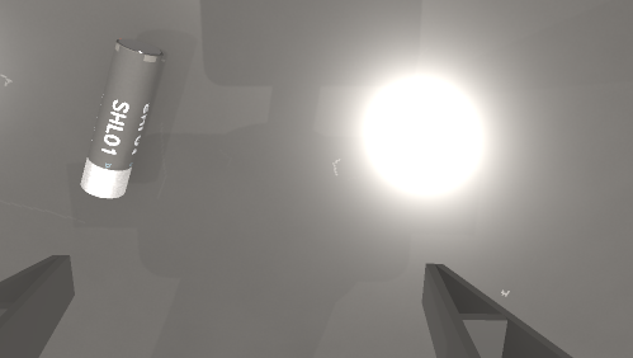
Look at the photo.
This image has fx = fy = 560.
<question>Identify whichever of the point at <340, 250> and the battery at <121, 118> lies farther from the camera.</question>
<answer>the point at <340, 250></answer>
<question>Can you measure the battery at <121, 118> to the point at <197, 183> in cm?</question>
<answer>3.6 cm</answer>
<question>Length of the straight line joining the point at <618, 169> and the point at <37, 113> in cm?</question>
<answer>19.7 cm</answer>
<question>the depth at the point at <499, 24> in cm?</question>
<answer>17.6 cm</answer>
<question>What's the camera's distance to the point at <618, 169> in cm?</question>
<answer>19.6 cm</answer>
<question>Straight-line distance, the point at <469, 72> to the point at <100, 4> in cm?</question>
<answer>11.9 cm</answer>
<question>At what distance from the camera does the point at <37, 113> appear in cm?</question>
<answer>18.4 cm</answer>
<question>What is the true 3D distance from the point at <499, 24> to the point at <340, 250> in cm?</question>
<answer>9.4 cm</answer>
